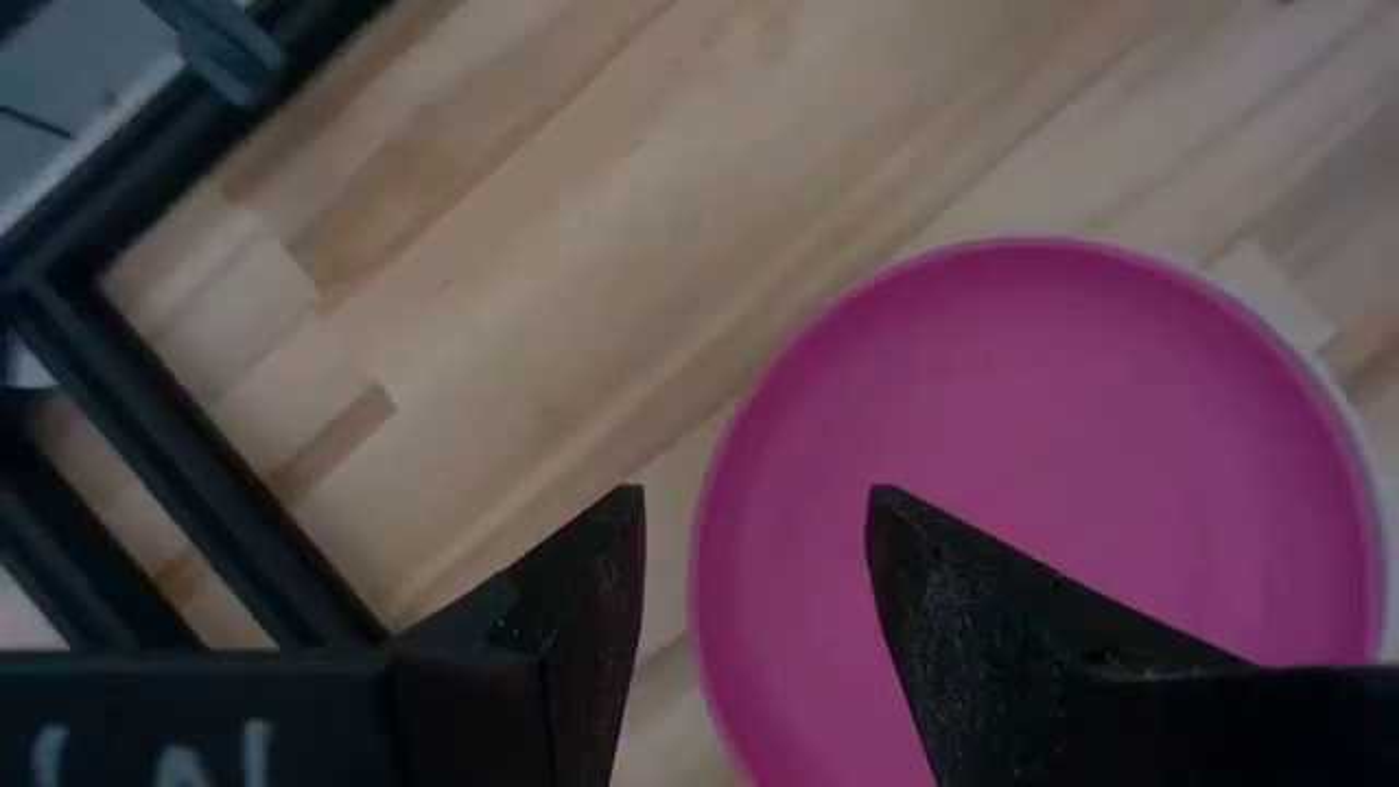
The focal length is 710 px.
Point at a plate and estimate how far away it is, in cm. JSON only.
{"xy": [1050, 503], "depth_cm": 22.9}
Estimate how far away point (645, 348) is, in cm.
23.8
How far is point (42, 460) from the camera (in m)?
0.23
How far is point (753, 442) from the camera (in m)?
0.22
